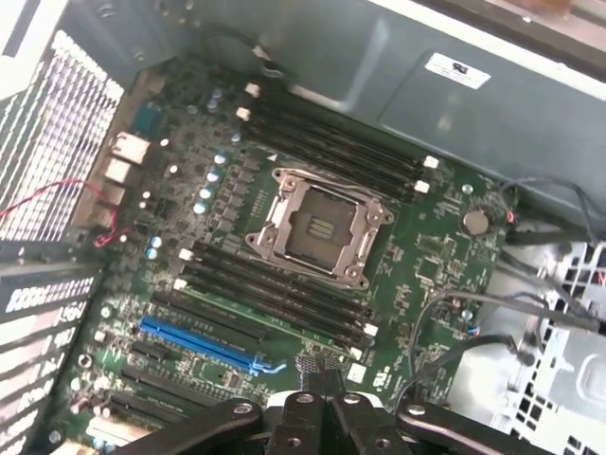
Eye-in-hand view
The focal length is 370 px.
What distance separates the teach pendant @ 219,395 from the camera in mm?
not in this picture
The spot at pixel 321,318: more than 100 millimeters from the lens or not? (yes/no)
yes
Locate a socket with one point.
316,228
